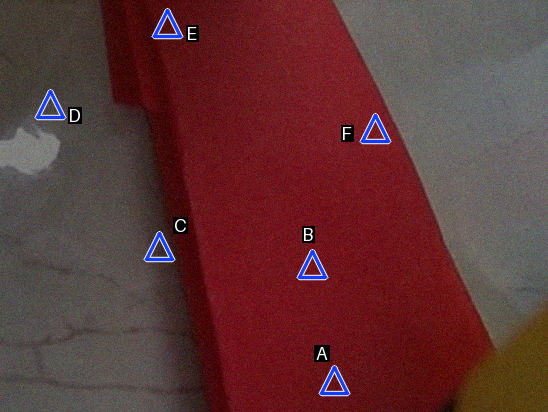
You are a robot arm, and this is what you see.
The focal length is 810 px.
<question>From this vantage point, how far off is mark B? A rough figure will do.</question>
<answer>3 inches</answer>
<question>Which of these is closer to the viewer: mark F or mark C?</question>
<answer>mark C</answer>
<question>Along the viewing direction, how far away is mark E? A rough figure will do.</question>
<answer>3 inches</answer>
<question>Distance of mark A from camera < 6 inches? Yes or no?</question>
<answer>yes</answer>
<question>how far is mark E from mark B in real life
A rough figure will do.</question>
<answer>1 inch</answer>
